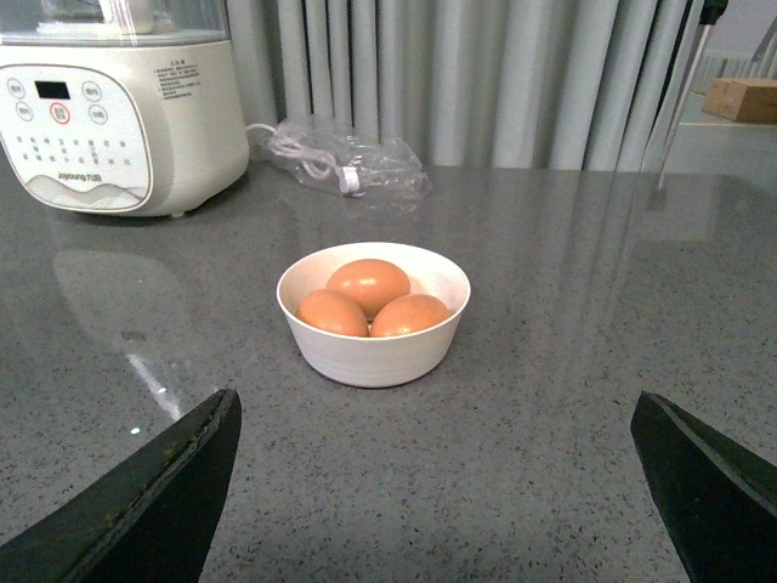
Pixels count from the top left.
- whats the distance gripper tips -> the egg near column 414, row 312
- 17.9 cm
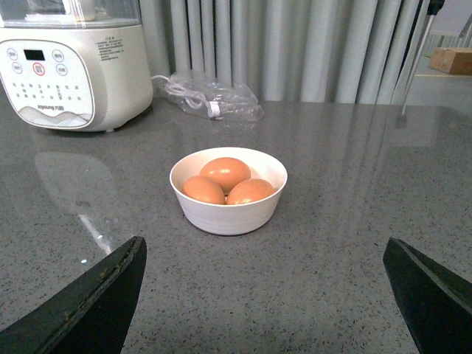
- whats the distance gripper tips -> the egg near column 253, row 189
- 18.0 cm
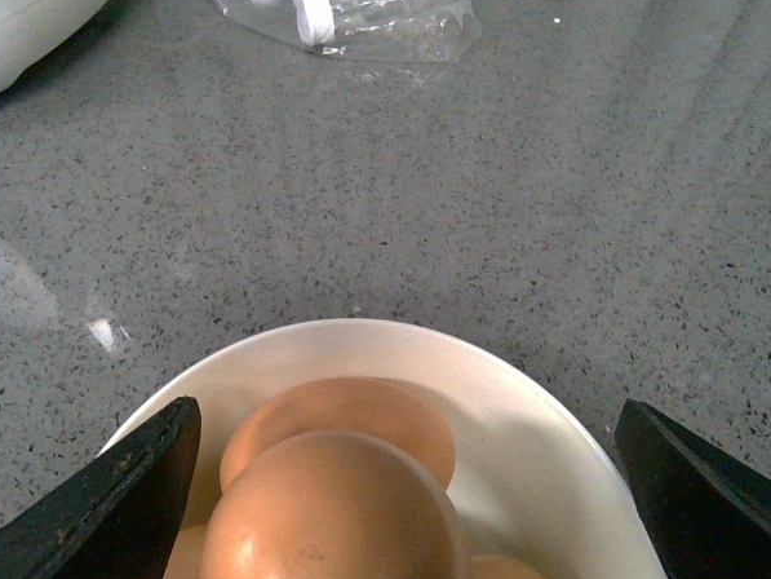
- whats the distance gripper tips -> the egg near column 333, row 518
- 2.5 cm
